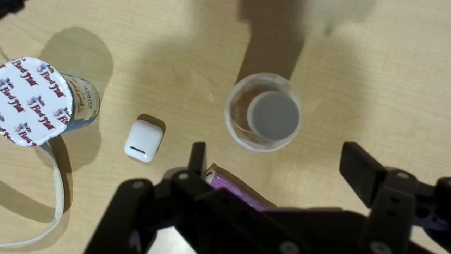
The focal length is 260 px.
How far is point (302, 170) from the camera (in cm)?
37.0
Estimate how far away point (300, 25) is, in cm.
35.2
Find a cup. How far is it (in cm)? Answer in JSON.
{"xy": [49, 99], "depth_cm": 28.5}
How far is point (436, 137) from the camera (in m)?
0.359
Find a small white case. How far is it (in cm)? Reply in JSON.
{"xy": [144, 138], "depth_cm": 35.3}
